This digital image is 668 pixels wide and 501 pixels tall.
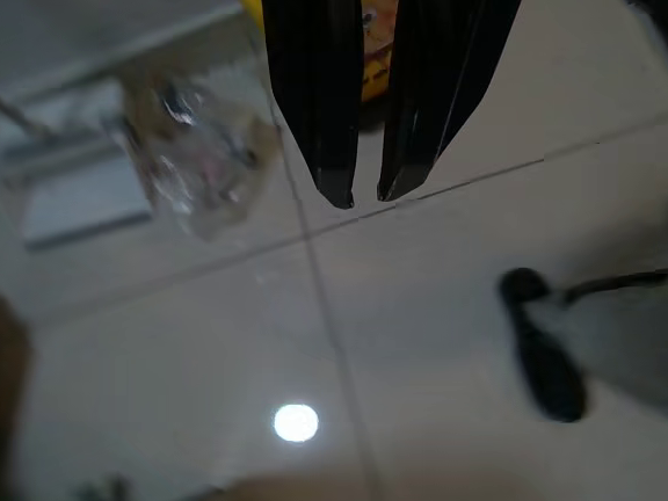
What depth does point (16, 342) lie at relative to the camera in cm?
79.8

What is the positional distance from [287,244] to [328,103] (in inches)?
25.05

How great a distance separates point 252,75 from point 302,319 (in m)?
0.398

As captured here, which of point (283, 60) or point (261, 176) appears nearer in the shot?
point (283, 60)

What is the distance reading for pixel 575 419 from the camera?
58.5cm

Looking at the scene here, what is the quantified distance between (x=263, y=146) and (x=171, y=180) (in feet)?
0.499

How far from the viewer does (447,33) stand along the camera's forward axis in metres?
0.066

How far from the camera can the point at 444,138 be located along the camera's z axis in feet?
0.266

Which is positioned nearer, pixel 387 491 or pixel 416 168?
pixel 416 168

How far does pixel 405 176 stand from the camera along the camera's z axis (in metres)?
0.090

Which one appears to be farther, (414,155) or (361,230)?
(361,230)

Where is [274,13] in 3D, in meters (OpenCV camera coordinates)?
(-0.009, -0.034, 0.067)

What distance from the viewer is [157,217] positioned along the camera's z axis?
29.37 inches

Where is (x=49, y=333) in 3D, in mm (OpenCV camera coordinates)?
(-506, 147, 793)

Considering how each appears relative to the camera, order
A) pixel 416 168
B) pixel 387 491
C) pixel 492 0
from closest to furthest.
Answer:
pixel 492 0 < pixel 416 168 < pixel 387 491

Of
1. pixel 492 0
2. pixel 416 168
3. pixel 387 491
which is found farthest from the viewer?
pixel 387 491

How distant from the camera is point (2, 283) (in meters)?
0.808

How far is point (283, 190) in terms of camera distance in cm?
72.4

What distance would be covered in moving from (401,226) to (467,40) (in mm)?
629

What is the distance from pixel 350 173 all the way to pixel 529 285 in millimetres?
602

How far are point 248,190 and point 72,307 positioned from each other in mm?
388

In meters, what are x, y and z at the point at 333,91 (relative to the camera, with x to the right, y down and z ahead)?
(0.000, -0.024, 0.071)

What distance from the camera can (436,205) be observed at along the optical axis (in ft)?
2.265
